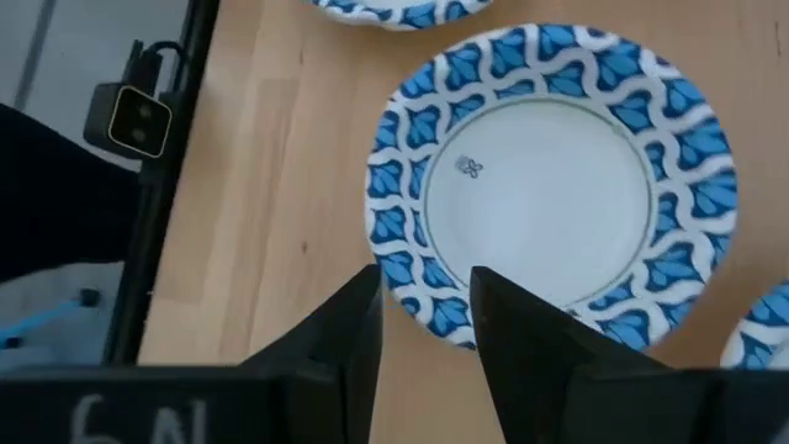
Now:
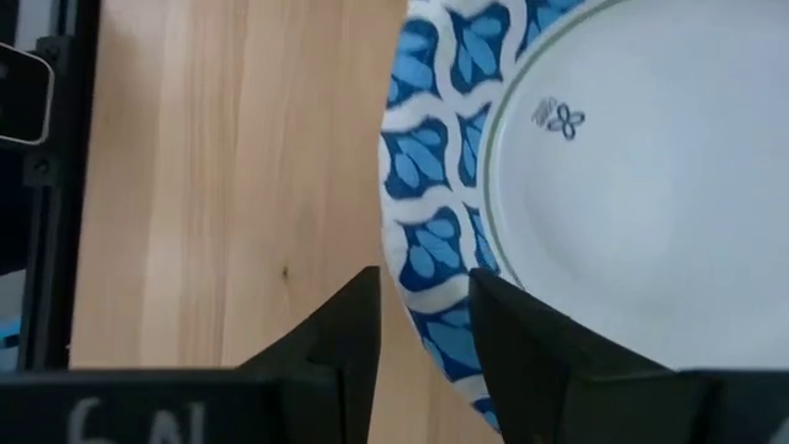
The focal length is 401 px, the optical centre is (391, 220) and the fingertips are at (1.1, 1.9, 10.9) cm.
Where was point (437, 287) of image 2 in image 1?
[388, 242]
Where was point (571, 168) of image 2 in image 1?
[473, 194]
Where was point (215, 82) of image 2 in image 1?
[273, 126]
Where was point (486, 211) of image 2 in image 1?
[423, 213]
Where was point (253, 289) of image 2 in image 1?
[283, 256]
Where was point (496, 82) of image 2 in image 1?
[433, 144]
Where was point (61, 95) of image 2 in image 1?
[173, 128]
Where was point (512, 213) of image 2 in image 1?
[439, 220]
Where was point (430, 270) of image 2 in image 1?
[385, 233]
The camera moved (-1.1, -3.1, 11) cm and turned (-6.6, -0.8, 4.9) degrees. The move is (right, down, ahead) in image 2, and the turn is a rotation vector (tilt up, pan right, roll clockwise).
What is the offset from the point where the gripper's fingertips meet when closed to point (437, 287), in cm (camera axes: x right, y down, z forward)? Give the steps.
Match in image 1: (388, 242)
Lens distortion: small
Corrected for the turn = (388, 242) rotated by (6.6, 0.8, -4.9) degrees = (394, 196)
Shift in y = 196 − 287 = -91 px
Pixels from centre = 196 − 220 = -24 px
Depth = (focal length × move down − pixels from centre × move ahead) / shift = (401 × (-3.1) − (-24) × 11) / (-91) = (-1243.1 − (-264)) / (-91) = -979.1 / (-91) = 10.8 cm
Right of the camera = (x − centre x) × depth / focal length = (437 − 391) × 10.8 / 401 = 1.2 cm
Down from the camera = (y − centre y) × depth / focal length = (287 − 220) × 10.8 / 401 = 1.8 cm
Offset = (right, down, depth) − fingertips = (1.2, 1.8, 10.8) − (1.1, 1.9, 10.9) = (0.1, -0.1, -0.1) cm
Would the fingertips close on that exact spot? yes
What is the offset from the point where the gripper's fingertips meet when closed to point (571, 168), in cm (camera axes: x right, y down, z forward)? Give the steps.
Match in image 1: (473, 194)
Lens distortion: small
Corrected for the turn = (473, 194) rotated by (6.6, 0.8, -4.9) degrees = (476, 140)
Shift in x = 476 − 571 = -95 px
Pixels from centre = 476 − 391 = 85 px
Depth = (focal length × move right − pixels from centre × move ahead) / shift = (401 × (-1.1) − 85 × 11) / (-95) = (-441.1 − 935) / (-95) = -1376.1 / (-95) = 14.5 cm
Right of the camera = (x − centre x) × depth / focal length = (571 − 391) × 14.5 / 401 = 6.5 cm
Down from the camera = (y − centre y) × depth / focal length = (168 − 220) × 14.5 / 401 = -1.9 cm
Offset = (right, down, depth) − fingertips = (6.5, -1.9, 14.5) − (1.1, 1.9, 10.9) = (5.4, -3.8, 3.6) cm
Would the fingertips close on that exact spot? no
